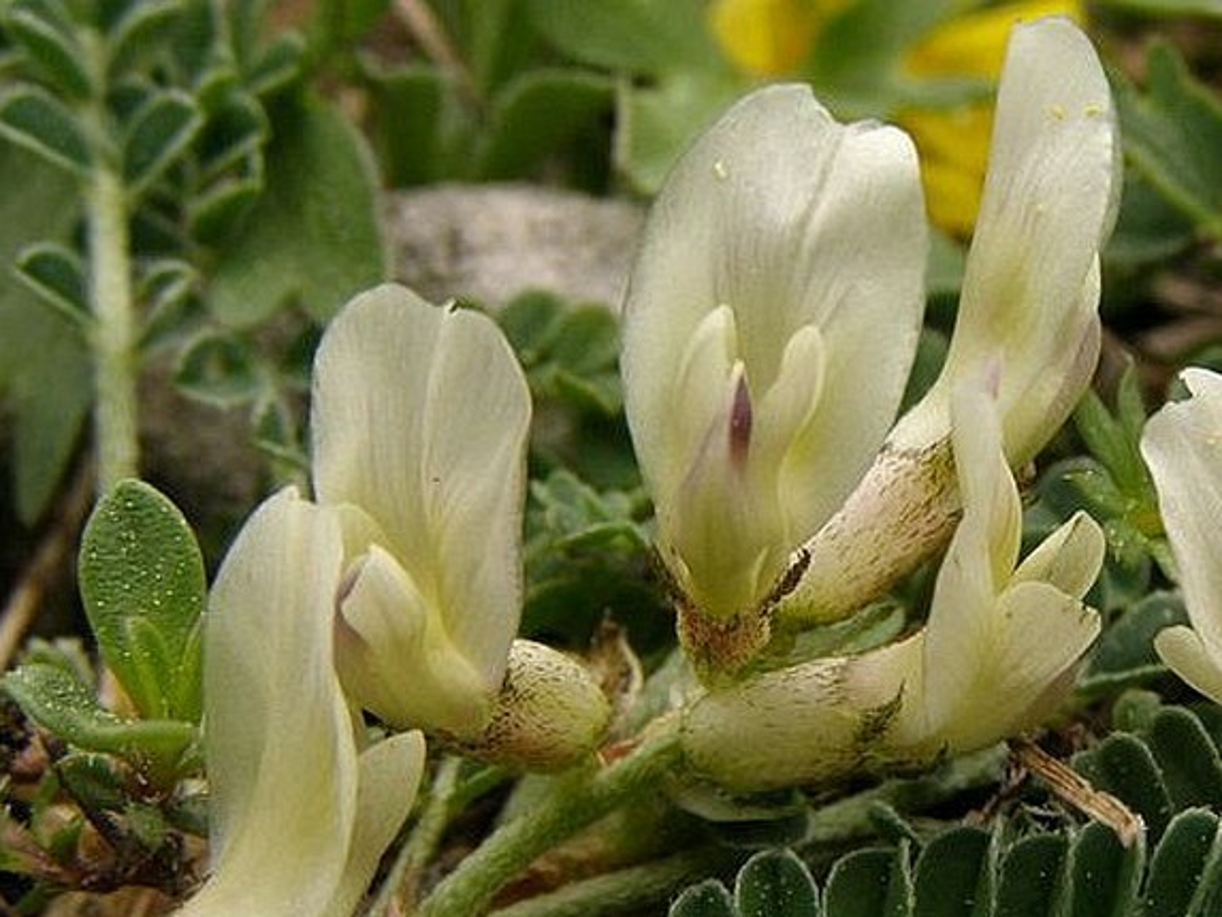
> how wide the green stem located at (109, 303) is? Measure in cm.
0.2 centimeters
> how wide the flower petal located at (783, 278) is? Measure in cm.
1.0 centimeters
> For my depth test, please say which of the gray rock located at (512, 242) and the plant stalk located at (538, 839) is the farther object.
the gray rock
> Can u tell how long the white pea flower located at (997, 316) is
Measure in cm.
2.3 centimeters
